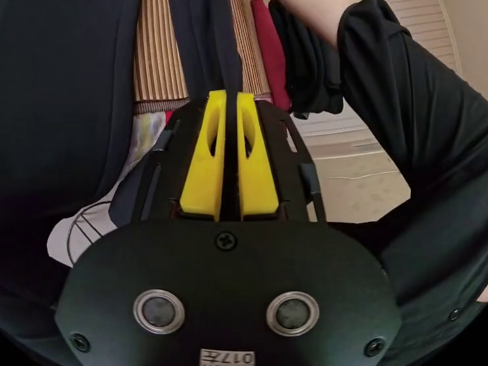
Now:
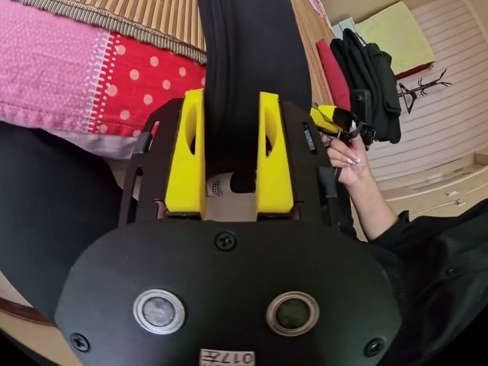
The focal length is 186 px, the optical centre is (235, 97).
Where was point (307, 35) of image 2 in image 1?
out of view
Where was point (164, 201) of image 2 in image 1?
on the gripper
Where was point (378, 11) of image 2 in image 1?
out of view
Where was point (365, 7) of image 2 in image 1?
out of view
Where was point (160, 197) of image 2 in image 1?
on the gripper
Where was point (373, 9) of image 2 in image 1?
out of view
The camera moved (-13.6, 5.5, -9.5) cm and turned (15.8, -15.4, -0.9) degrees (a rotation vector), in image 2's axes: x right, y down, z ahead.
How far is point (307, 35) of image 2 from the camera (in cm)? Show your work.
Match in image 1: out of view, so can't triangulate
Estimated depth ≈ 75.9 cm
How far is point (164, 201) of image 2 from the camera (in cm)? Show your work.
Match in image 1: it moves with the camera, so can't triangulate
Estimated depth ≈ 6.2 cm
